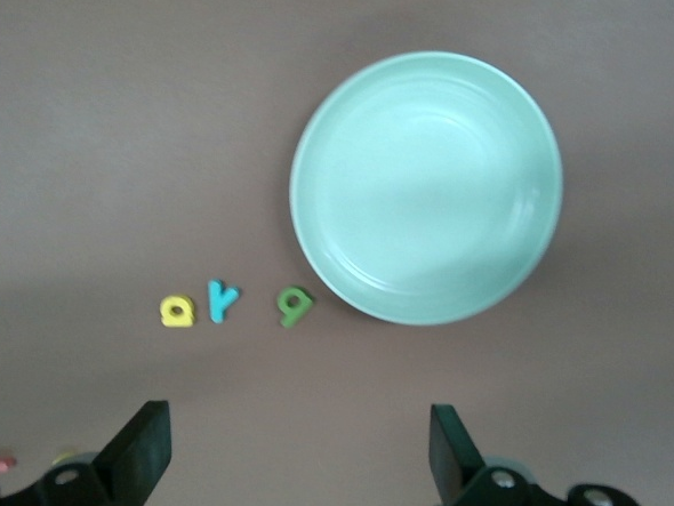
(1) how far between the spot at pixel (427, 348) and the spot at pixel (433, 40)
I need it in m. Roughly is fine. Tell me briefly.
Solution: About 0.25 meters apart.
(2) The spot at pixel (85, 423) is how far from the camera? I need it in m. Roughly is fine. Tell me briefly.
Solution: Maybe 0.39 meters.
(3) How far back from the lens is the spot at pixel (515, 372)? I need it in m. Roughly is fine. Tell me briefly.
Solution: 0.39 meters or so.
